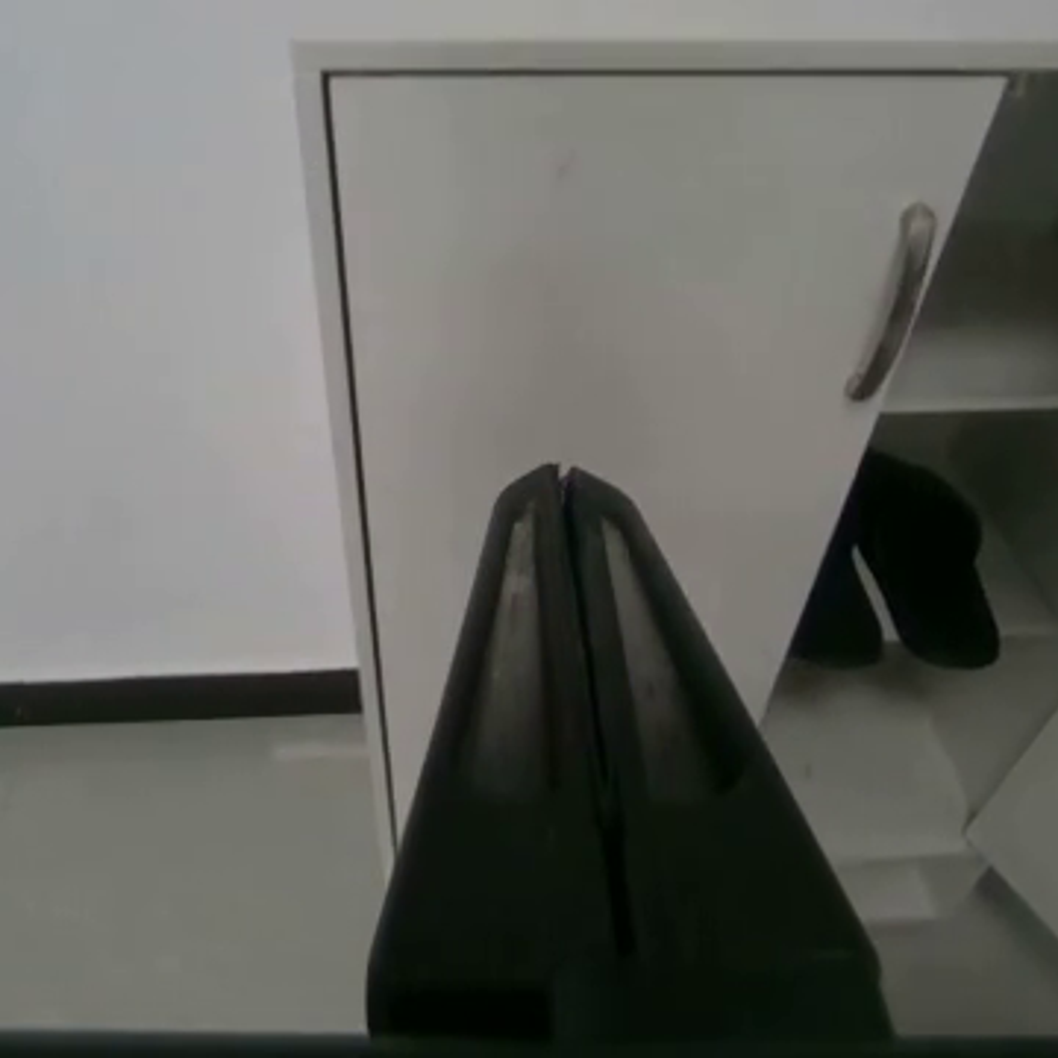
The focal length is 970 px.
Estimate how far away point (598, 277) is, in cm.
41.4
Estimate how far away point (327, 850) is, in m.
1.04
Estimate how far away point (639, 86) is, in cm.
35.6
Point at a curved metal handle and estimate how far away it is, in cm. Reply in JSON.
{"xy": [915, 221], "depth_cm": 41.1}
